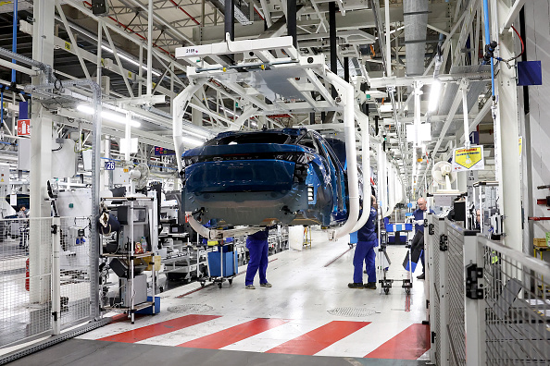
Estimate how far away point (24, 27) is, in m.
7.45
